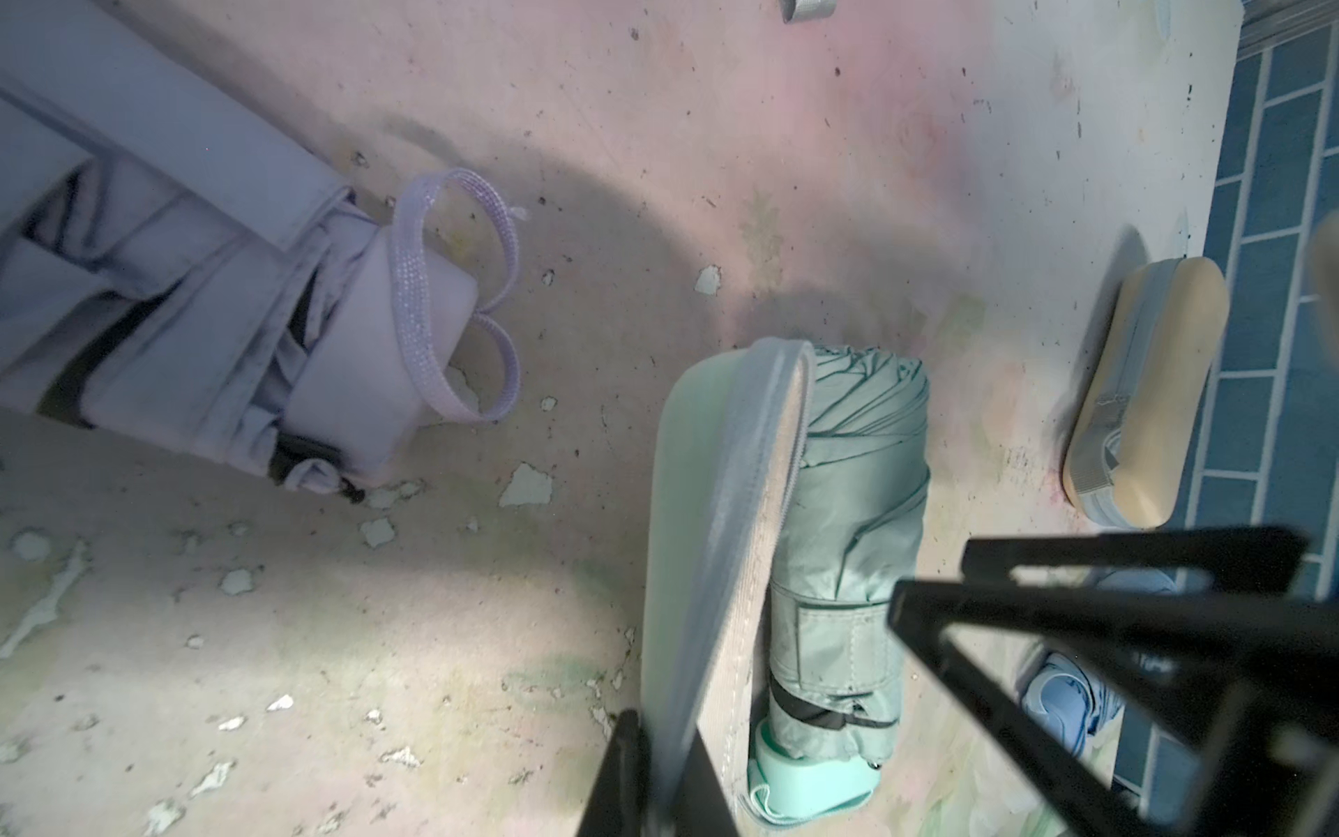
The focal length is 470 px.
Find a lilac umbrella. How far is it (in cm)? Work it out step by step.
Pixel: (216, 326)
Endpoints: (186, 453), (278, 129)
Size in pixels = √((278 − 186)² + (453 − 129)²) = 337 px
Actual size ≈ 6.1 cm
Distance = focal length × actual size / size in pixels = 470 × 6.1 / 337 = 8.5 cm
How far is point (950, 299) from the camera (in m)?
0.24
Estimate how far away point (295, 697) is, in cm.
12.0
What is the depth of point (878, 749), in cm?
16.4
